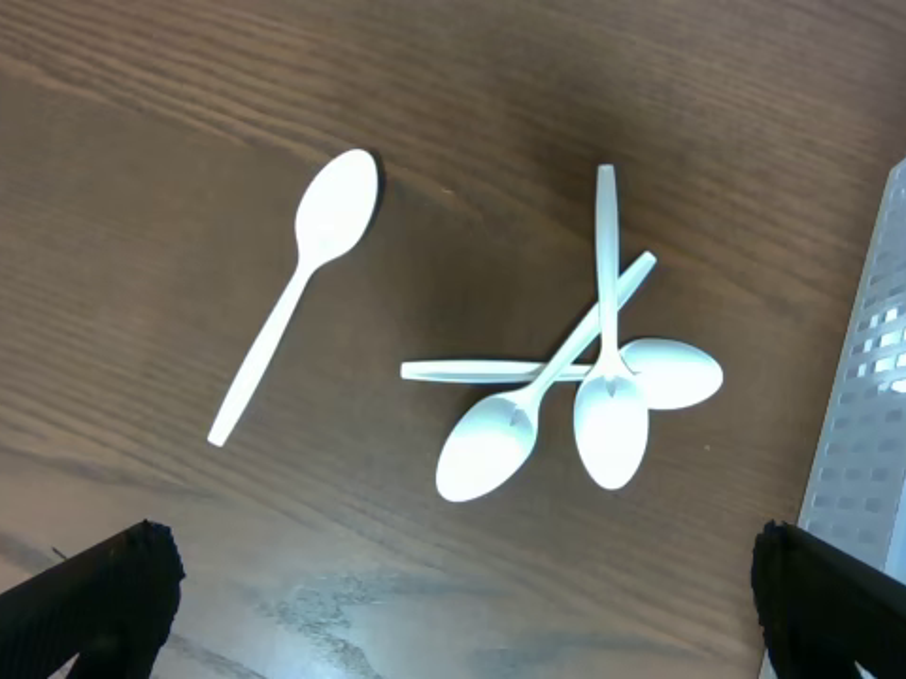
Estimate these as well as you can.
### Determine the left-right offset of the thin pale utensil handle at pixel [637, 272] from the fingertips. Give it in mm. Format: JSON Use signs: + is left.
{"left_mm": -96}

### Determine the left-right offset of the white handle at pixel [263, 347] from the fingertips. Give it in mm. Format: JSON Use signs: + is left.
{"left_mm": 102}

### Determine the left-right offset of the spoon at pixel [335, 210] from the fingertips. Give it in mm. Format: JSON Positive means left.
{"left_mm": 65}

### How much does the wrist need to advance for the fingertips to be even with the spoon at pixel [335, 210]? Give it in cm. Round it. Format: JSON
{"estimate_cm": 25}

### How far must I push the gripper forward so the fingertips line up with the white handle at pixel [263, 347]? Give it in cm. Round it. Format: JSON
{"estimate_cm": 21}

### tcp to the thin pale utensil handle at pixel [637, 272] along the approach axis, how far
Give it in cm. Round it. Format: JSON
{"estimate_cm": 24}

